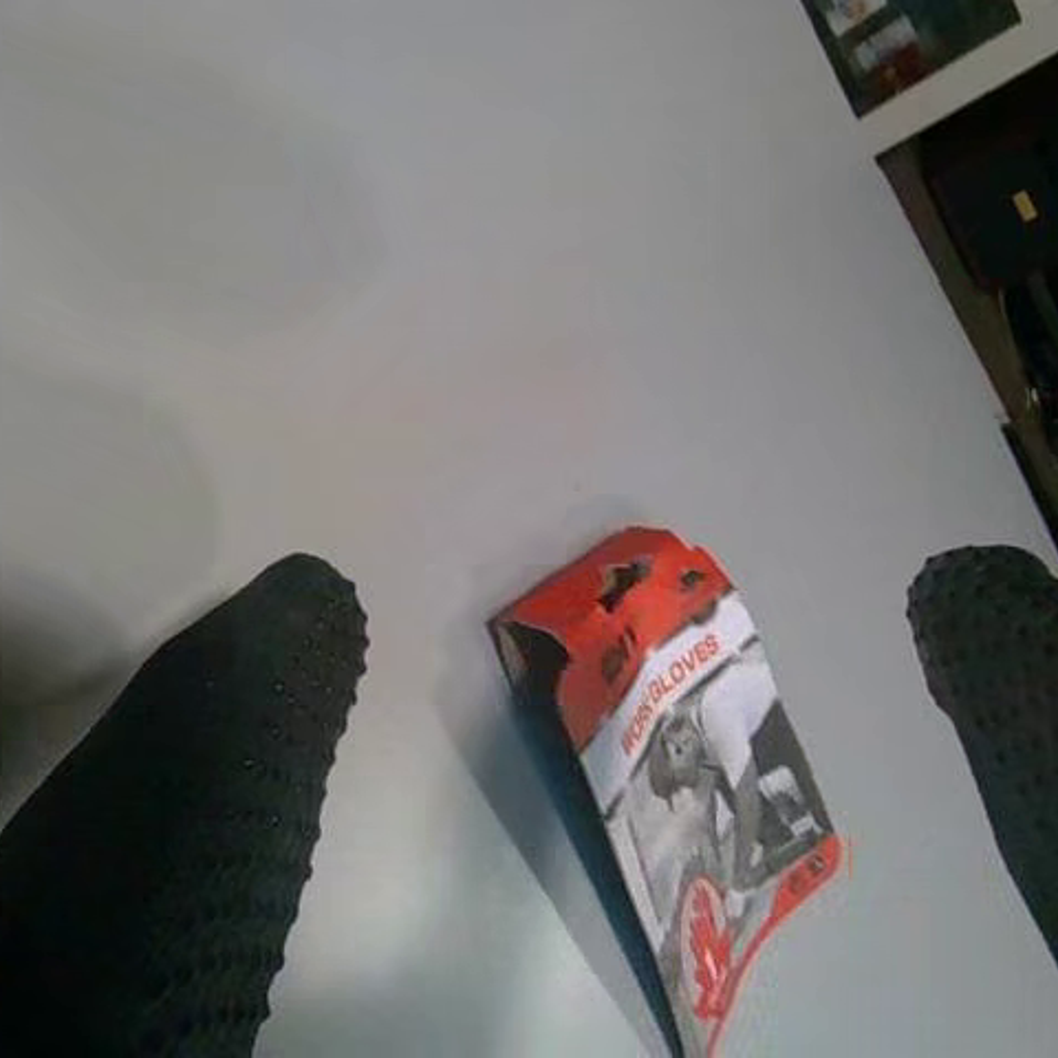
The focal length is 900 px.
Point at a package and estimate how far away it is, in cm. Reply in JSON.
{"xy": [633, 649], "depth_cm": 16.9}
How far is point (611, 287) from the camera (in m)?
0.235
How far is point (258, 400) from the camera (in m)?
0.132
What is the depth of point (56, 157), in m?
0.118
